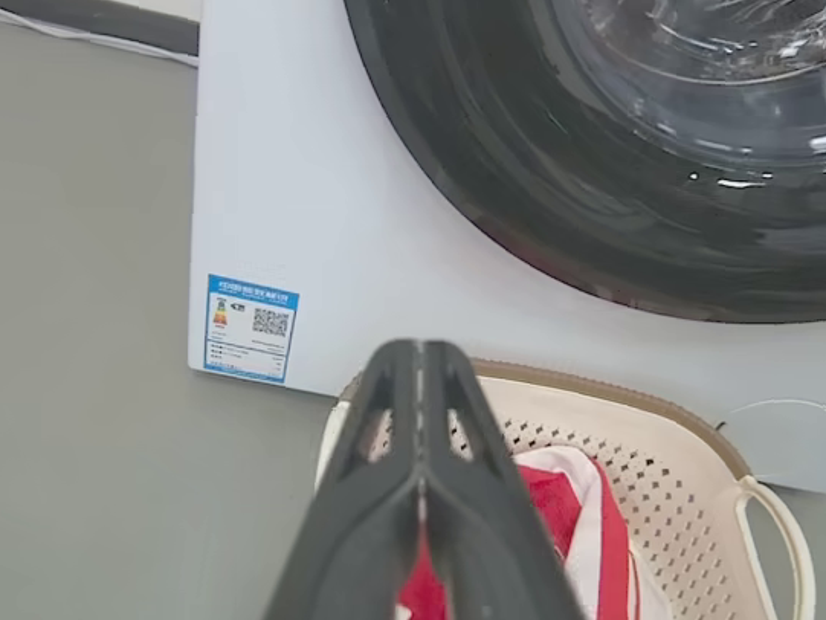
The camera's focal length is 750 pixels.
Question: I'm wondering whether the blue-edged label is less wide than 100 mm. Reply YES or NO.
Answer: YES

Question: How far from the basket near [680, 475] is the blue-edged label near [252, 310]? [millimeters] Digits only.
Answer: 345

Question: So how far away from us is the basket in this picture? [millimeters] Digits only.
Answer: 547

